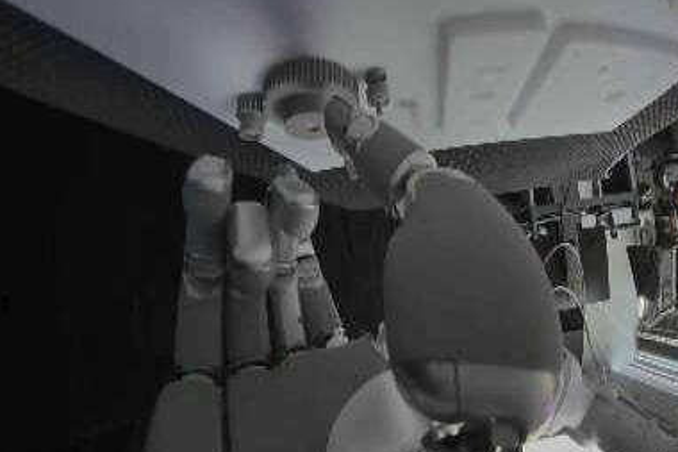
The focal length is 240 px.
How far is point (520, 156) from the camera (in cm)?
28.7
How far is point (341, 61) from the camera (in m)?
0.122
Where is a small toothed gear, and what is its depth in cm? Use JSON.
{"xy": [297, 90], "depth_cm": 12.1}
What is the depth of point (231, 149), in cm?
22.6
